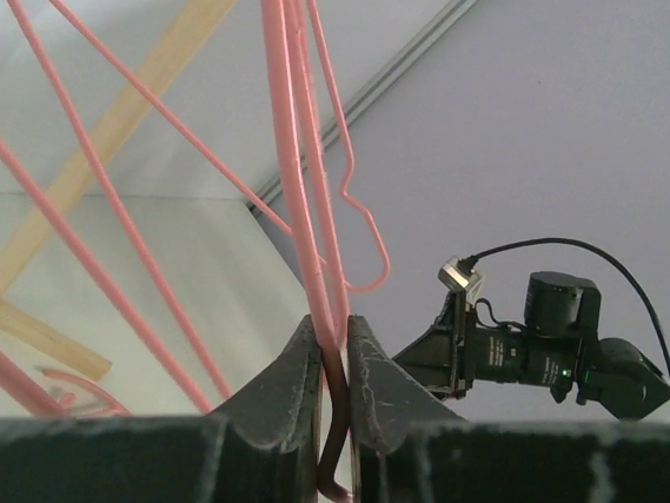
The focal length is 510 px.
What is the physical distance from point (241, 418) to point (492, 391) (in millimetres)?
921

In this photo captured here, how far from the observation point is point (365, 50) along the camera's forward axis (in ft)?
2.756

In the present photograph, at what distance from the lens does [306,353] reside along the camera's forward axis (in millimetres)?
108

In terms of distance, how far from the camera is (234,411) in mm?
79

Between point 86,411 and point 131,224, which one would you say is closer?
point 86,411

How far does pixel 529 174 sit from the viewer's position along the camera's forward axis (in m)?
0.867

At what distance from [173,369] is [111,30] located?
36.8 cm

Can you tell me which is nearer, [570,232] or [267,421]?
[267,421]

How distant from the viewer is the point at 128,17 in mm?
504

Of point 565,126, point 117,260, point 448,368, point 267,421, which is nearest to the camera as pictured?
point 267,421

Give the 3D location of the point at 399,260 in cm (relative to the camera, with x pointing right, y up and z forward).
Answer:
(12.5, -1.8, 97.2)

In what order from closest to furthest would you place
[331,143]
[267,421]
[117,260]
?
[267,421], [117,260], [331,143]

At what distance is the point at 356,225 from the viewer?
3.301 feet

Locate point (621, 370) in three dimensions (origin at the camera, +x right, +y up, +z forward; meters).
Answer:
(0.281, -0.117, 0.488)

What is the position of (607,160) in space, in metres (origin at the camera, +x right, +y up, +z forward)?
(0.442, 0.147, 0.816)

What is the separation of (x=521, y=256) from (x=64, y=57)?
0.730 meters

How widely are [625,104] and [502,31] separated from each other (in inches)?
9.33

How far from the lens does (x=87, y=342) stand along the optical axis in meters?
0.556

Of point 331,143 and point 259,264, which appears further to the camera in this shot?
point 331,143

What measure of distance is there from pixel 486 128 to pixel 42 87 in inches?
26.69

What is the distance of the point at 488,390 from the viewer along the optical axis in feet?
3.008

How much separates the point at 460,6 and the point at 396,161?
0.937ft

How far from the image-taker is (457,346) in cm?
50.4
